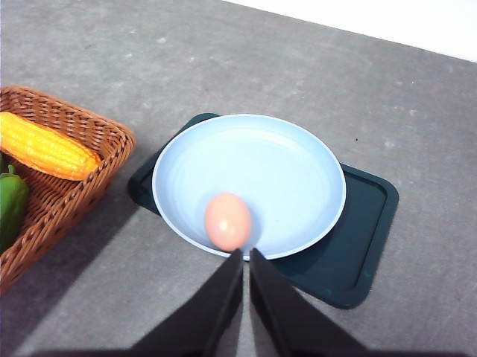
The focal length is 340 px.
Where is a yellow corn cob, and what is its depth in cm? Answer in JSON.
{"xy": [40, 146], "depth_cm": 33.8}
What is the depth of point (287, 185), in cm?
37.4
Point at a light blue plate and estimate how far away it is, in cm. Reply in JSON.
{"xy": [261, 158], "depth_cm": 39.9}
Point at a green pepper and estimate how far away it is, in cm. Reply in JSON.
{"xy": [13, 189], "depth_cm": 31.5}
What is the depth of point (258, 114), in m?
0.47
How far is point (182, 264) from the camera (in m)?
0.32
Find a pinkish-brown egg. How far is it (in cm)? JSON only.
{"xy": [227, 219], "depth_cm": 29.8}
